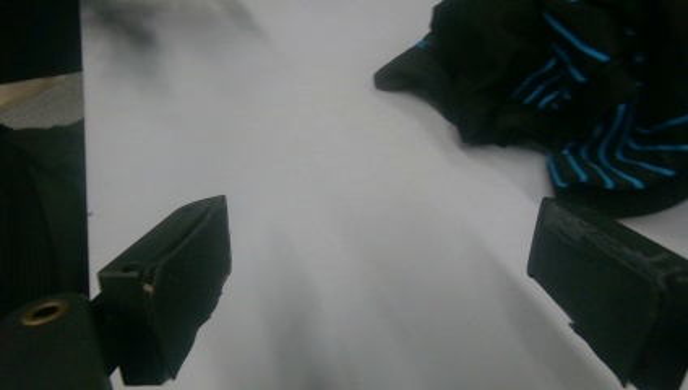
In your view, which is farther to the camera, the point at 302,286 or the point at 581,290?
the point at 302,286

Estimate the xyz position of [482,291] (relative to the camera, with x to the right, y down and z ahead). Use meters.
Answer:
(0.059, 0.041, 0.148)

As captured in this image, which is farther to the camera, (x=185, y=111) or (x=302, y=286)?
(x=185, y=111)

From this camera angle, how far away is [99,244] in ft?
0.55

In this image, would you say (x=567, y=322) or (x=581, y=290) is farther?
(x=567, y=322)

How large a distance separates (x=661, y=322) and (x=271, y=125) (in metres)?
0.20

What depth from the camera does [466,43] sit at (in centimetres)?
19.4

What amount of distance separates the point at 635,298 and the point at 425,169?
0.445 ft

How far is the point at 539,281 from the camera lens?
0.09 meters

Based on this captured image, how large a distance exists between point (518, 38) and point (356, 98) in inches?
4.06

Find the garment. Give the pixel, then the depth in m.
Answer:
[550,80], 0.184 m

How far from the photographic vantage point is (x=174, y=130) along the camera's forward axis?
0.724ft

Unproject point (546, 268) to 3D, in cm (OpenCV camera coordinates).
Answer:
(5.1, 1.9, 8.9)

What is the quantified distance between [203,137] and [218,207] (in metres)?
0.16

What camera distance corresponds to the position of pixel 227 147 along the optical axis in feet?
0.69

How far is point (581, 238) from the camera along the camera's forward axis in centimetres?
7.6

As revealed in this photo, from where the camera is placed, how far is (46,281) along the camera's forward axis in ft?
0.54

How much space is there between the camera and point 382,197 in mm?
183
